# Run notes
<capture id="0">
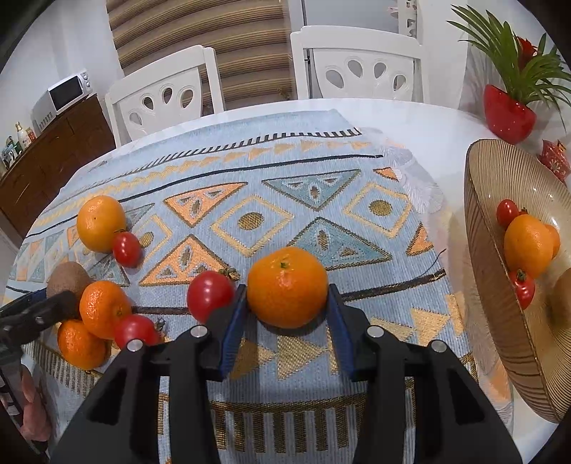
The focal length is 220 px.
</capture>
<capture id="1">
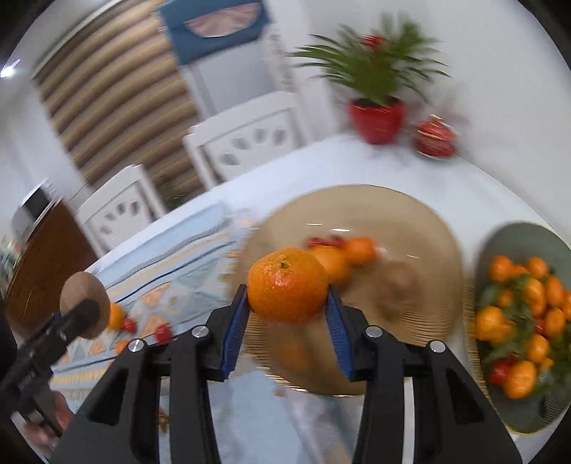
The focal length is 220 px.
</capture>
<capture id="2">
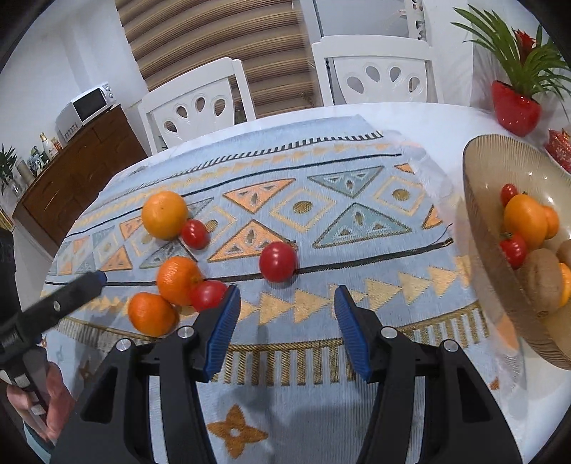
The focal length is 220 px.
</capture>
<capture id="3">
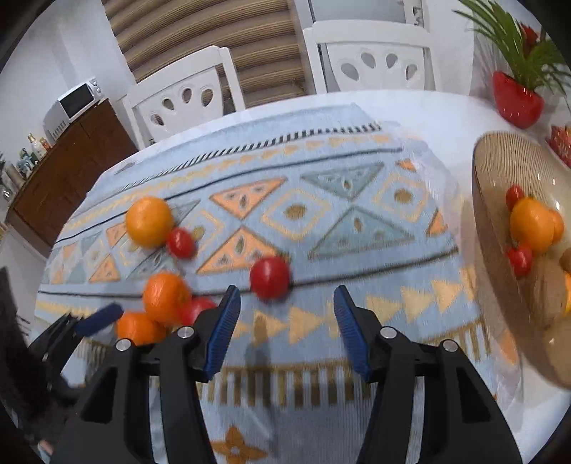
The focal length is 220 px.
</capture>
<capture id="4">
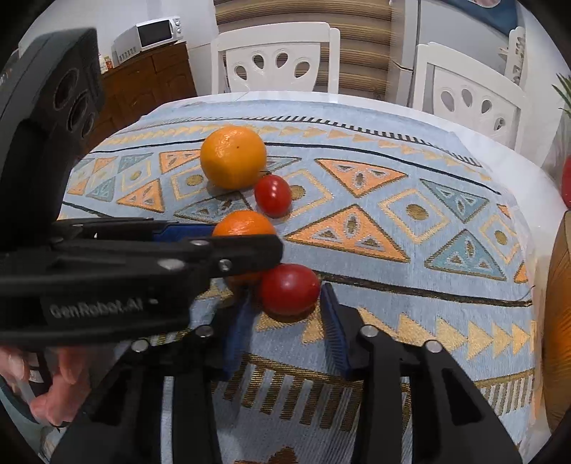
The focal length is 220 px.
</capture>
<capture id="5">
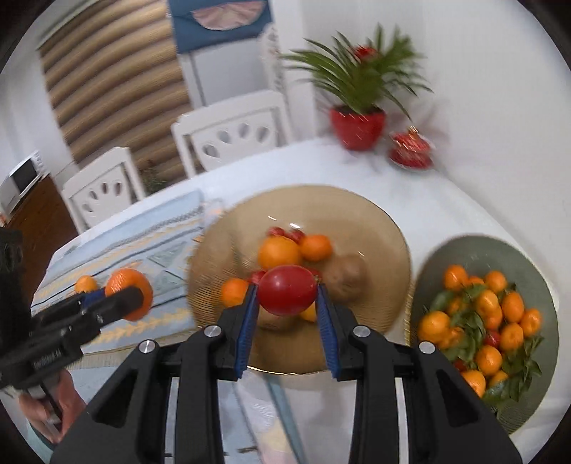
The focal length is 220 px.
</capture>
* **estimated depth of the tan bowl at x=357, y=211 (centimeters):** 30.7
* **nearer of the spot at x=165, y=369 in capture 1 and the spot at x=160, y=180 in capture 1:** spot at x=165, y=369 in capture 1
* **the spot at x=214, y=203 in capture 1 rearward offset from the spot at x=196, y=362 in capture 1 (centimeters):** 45.8
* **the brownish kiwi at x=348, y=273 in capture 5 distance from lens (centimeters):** 24.4
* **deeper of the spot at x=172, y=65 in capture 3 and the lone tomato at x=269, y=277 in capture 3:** spot at x=172, y=65 in capture 3
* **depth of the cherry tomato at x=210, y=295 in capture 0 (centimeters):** 11.1
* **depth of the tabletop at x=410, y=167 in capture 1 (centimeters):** 41.7
